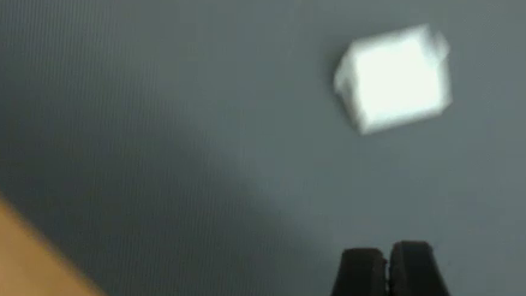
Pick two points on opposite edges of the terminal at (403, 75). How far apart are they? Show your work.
True size ≈ 3.5 cm
Endpoints: (336, 93), (447, 65)
Size in pixels = √((447 - 336)² + (93 - 65)²) = 114 px
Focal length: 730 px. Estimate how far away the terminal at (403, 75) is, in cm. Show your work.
Depth = focal length × true size / size in pixels = 730 × 3.5 / 114 = 22.4 cm
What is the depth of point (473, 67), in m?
0.223
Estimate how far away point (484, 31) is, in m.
0.224
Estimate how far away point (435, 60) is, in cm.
21.9
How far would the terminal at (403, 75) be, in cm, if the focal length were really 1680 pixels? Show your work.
Depth = focal length × true size / size in pixels = 1680 × 3.5 / 114 = 51.6 cm
